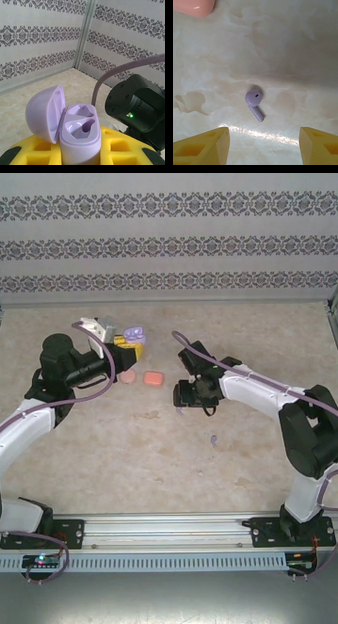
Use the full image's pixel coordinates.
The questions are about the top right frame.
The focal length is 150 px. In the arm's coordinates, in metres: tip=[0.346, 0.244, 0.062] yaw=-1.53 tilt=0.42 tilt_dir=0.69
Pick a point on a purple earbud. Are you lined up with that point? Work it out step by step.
Purple earbud: pixel (254, 103)
Going straight down, the gripper lands at: (278, 108)
Error right in the picture ~ -0.022 m
Error up in the picture ~ 0.006 m
Picture right, in the arm's axes = (cos(yaw), sin(yaw)) = (cos(-1.53), sin(-1.53)) = (0.041, -0.999)
Picture up, in the arm's axes = (-sin(yaw), cos(yaw)) = (0.999, 0.041)
Move = error right * picture right + error up * picture up = -0.022 * (0.041, -0.999) + 0.006 * (0.999, 0.041) = (0.005, 0.022) m
Goal = tip + move = (0.346, 0.244) + (0.005, 0.022) = (0.351, 0.266) m
Distance to move = sqrt(0.005**2 + 0.022**2) = 0.023 m
Lined up (within 0.02 m)? 0.023 >= 0.02, so no
